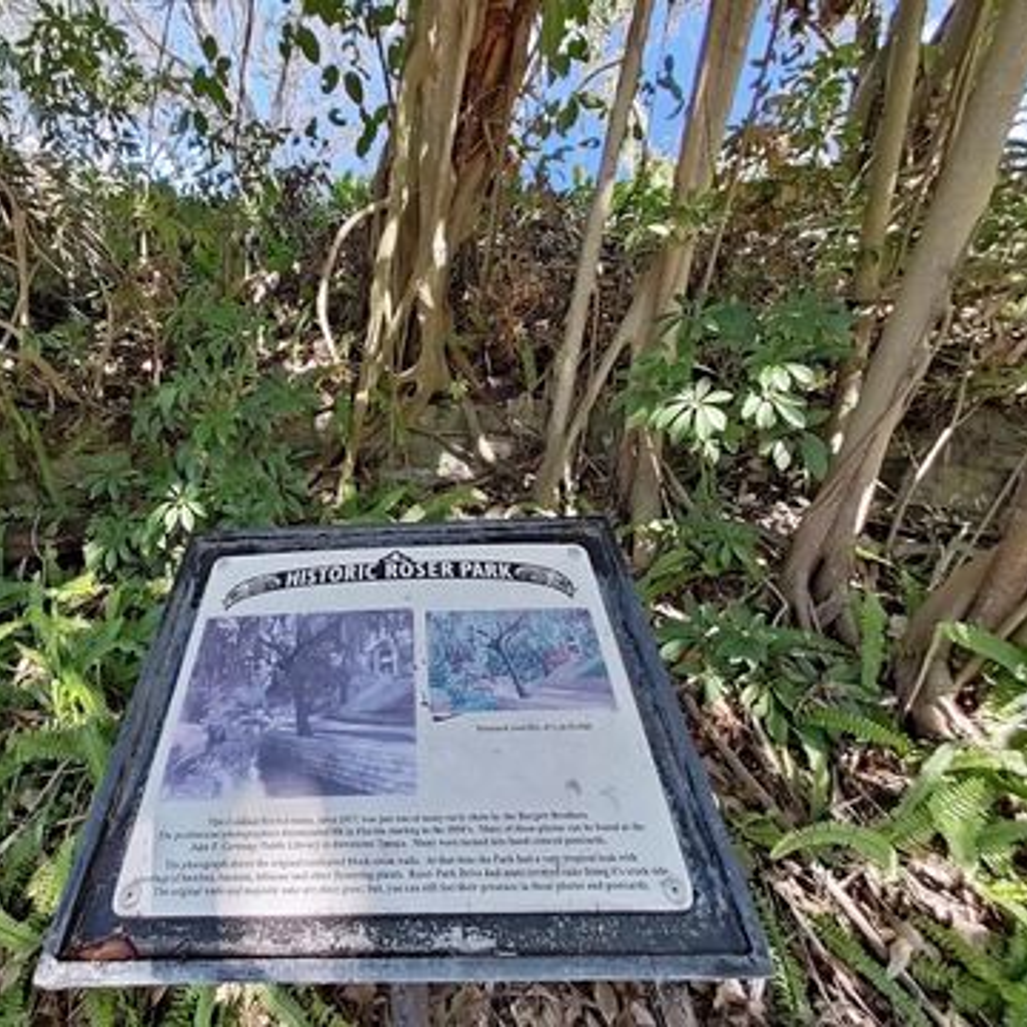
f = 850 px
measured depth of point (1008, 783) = 1193mm.
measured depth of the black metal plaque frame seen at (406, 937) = 758mm.
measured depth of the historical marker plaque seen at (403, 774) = 876mm.
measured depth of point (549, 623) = 1032mm.
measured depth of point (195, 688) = 990mm.
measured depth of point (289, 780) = 881mm.
